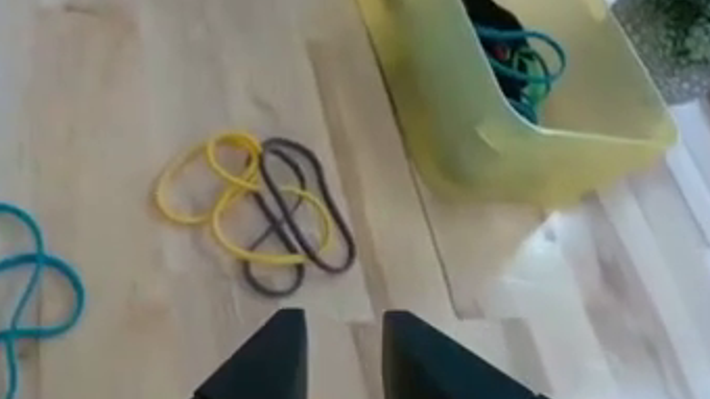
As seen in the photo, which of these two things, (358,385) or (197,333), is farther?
(358,385)

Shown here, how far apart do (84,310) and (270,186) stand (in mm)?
98

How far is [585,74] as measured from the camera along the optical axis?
406 millimetres

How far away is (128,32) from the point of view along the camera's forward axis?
0.296 m

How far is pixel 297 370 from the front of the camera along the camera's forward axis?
81 mm

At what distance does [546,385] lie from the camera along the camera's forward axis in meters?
0.314

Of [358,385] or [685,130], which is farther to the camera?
[685,130]

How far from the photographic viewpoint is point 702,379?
37.7 centimetres

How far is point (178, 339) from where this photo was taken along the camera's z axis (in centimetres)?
23.2

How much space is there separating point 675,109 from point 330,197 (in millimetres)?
347

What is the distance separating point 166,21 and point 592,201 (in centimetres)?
26.1

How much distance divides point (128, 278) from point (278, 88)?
0.424 ft

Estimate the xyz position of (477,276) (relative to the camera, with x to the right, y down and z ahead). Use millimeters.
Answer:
(57, 37, 328)

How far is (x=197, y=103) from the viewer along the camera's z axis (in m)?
0.294

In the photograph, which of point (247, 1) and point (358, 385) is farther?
point (247, 1)

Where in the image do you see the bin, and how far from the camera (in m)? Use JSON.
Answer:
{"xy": [508, 47], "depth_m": 0.386}

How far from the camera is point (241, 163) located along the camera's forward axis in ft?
0.948

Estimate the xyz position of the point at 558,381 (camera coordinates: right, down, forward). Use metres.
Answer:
(0.093, 0.084, 0.319)
